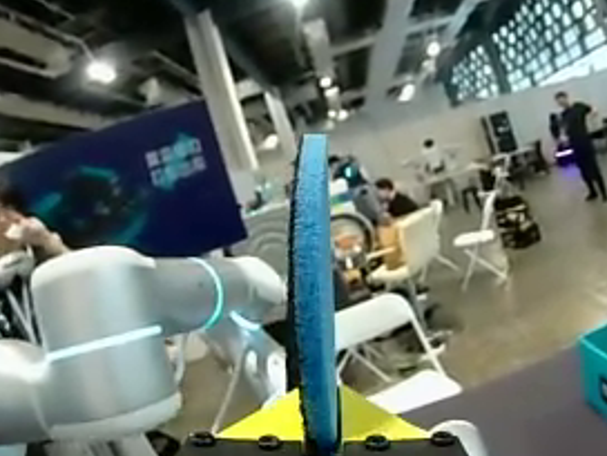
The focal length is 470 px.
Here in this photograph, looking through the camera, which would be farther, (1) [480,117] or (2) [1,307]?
(1) [480,117]

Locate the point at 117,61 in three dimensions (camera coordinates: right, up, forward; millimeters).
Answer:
(-2634, 2307, 5943)

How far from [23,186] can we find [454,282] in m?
3.829

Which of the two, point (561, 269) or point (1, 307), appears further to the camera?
point (561, 269)

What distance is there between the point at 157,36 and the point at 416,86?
156.87 inches

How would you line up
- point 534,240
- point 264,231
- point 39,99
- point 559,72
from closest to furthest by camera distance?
point 264,231 < point 534,240 < point 39,99 < point 559,72

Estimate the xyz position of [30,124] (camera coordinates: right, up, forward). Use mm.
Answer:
(-4151, 1534, 6134)

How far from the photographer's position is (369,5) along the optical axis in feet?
22.362

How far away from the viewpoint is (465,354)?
285.1 cm

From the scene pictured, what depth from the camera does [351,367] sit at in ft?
10.804

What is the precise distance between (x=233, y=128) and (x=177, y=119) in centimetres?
393.7

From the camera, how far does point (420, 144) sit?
22.187 feet

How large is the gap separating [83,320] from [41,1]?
18.871ft

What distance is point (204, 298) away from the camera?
573 millimetres

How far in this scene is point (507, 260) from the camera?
4.428m

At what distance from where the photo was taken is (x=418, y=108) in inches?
276.02

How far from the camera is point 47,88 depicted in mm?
5927

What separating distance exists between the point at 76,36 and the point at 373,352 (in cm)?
543.0

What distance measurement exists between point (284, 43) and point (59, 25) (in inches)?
132.59

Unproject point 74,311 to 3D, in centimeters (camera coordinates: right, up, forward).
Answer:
(-20.7, -7.6, 38.5)

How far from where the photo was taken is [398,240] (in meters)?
2.983

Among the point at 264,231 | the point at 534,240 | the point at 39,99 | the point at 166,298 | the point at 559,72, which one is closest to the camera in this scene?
the point at 166,298

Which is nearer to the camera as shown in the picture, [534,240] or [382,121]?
[534,240]
